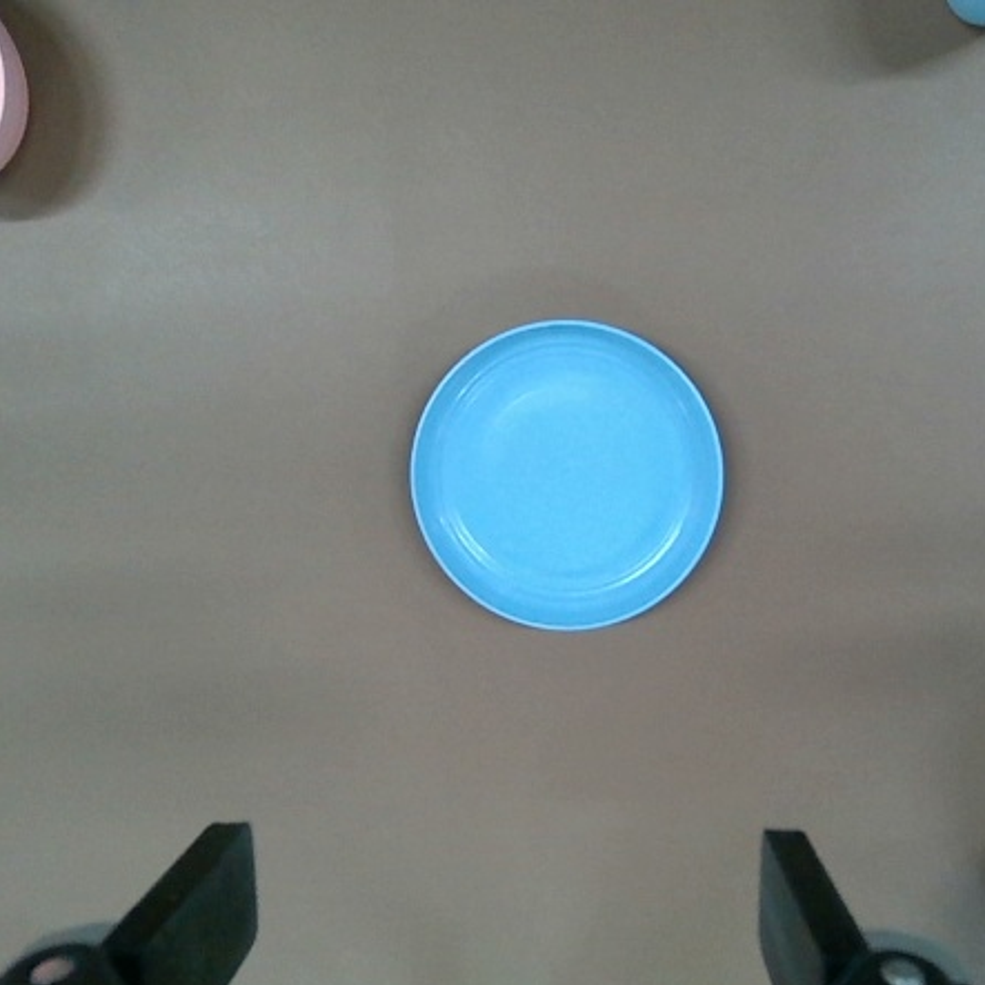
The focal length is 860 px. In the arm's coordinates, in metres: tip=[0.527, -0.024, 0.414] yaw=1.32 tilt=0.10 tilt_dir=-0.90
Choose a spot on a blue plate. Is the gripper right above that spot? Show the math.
Blue plate: at (568, 474)
Going straight down, the gripper lands at: (587, 505)
Offset right in the picture: about -0.012 m
Offset up in the picture: about 0.021 m
Picture right, in the arm's axes = (cos(yaw), sin(yaw)) = (cos(1.32), sin(1.32)) = (0.248, 0.969)
Picture up, in the arm's axes = (-sin(yaw), cos(yaw)) = (-0.969, 0.248)
Move = offset right * picture right + offset up * picture up = -0.012 * (0.248, 0.969) + 0.021 * (-0.969, 0.248) = (-0.023, -0.006) m
New position = tip + move = (0.527, -0.024) + (-0.023, -0.006) = (0.504, -0.030) m
Length of the move = sqrt((-0.023)^2 + (-0.006)^2) = 0.024 m
Lined up (within 0.02 m)? 0.024 >= 0.02, so no
